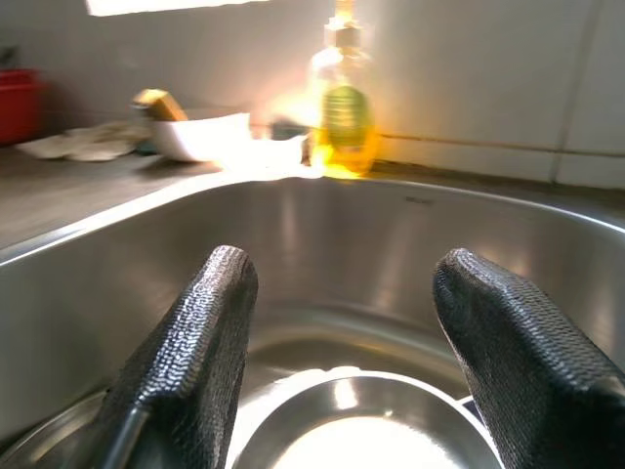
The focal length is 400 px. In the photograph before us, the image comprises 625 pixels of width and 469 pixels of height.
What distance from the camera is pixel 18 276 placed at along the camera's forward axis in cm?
27.9

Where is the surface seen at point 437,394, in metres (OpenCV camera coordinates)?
(0.096, 0.128, 0.307)

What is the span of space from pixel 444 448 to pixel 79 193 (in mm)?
409

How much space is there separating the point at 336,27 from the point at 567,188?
0.911ft

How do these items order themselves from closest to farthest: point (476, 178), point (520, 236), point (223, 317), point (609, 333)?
point (223, 317) → point (609, 333) → point (520, 236) → point (476, 178)

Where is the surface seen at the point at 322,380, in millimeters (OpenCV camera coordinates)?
(7, 125, 327)

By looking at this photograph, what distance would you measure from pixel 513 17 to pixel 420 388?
343 mm

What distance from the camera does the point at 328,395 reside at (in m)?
0.32

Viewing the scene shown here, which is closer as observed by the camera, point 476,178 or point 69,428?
point 69,428

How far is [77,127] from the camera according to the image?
2.756 ft

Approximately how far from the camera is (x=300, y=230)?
45.4 cm

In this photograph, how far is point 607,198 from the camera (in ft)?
1.17

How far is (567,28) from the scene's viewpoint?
0.35m

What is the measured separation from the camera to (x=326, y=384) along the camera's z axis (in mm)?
325

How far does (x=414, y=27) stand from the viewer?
0.41 m

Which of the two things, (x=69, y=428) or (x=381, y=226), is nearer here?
(x=69, y=428)

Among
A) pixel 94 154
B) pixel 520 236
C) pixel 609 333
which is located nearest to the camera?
pixel 609 333

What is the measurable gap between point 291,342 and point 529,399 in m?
0.40

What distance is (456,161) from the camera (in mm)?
439

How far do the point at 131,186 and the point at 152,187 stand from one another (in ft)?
0.09

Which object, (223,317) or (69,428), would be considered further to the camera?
(69,428)

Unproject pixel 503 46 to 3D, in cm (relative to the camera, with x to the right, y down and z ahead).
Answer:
(18.2, -17.6, 38.0)
